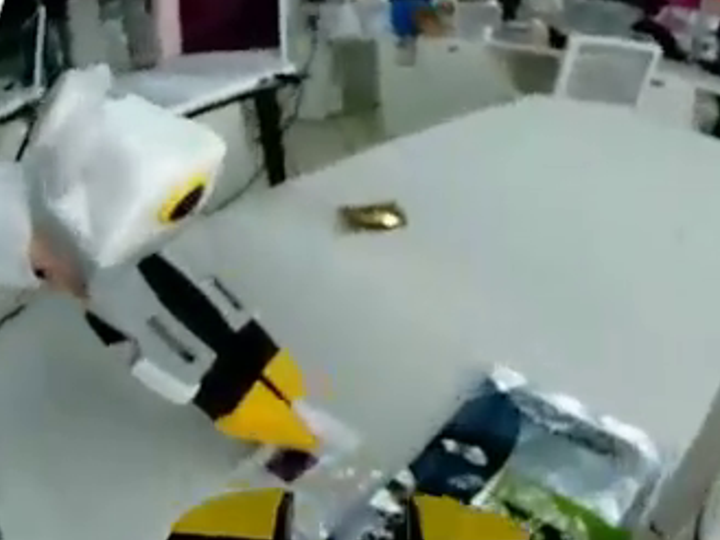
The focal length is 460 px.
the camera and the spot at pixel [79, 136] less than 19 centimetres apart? yes
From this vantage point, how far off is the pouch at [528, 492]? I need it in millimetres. 193 millimetres
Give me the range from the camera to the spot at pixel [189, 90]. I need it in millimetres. 514 millimetres
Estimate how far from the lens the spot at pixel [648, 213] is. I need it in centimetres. 44.3 centimetres
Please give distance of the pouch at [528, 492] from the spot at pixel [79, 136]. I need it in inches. 9.6 inches
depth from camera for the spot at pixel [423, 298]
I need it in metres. 0.341 metres
